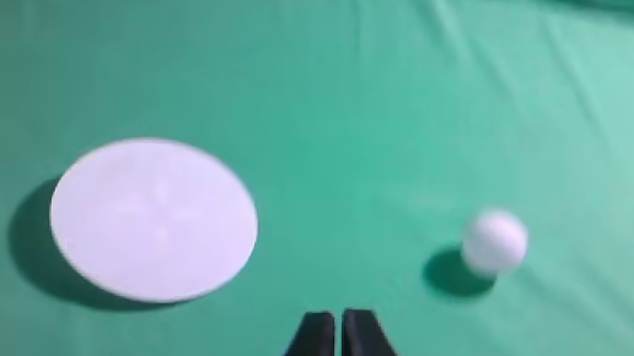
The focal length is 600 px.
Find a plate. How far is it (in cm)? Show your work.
Pixel: (154, 221)
Edges: (49, 220), (257, 220)
Span in the image = 257 - 49 = 208 px
Actual span ~ 11.8 cm
Distance = focal length * actual span / span in the image = 600 * 11.8 / 208 = 34.0 cm
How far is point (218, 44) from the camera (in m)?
0.509
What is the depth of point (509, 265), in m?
0.371
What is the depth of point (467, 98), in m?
0.535
